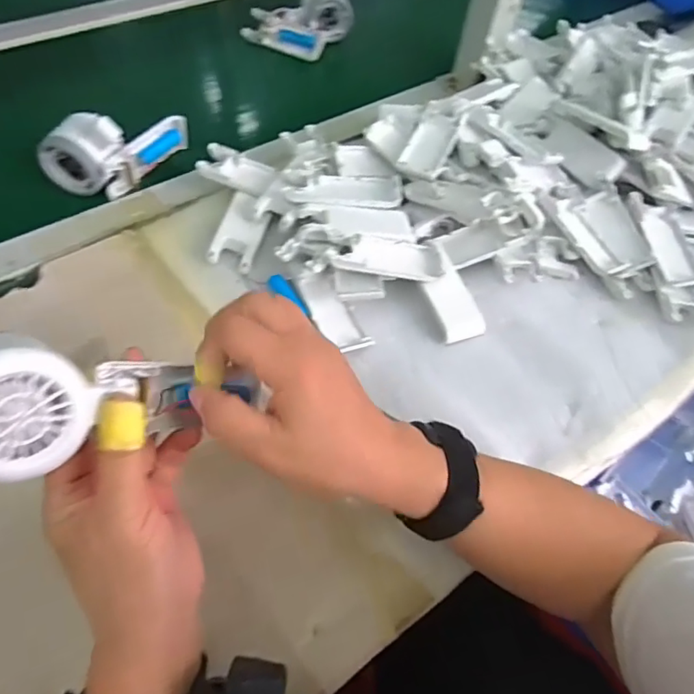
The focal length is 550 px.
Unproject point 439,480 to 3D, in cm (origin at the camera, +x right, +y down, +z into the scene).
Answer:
(5.0, 7.2, 29.5)

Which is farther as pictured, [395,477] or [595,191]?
[595,191]

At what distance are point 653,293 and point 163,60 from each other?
778mm

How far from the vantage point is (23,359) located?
0.742 feet

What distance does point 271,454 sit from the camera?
0.268m

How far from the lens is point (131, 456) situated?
260 millimetres

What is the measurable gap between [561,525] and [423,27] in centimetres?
90.2

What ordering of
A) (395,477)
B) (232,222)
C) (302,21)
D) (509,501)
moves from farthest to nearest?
1. (302,21)
2. (232,222)
3. (509,501)
4. (395,477)

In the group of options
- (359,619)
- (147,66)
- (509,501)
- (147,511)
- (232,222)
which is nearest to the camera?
(147,511)

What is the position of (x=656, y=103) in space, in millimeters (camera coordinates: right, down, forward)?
(317, -249, 559)

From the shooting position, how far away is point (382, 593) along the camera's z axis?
36.6 cm

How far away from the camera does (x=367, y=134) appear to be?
1.740ft

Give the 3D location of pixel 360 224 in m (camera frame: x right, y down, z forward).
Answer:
(0.012, -0.108, 0.482)

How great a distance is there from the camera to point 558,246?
1.702 feet

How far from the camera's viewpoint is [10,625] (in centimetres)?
43.8

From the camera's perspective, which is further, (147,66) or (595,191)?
(147,66)

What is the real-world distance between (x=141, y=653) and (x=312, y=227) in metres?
0.329

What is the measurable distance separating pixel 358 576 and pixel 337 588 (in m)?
0.016

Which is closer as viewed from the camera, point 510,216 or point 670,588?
point 670,588

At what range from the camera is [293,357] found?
27.6 cm

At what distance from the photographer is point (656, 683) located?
273 millimetres

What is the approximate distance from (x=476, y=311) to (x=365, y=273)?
103 mm

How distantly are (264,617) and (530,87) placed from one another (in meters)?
0.562
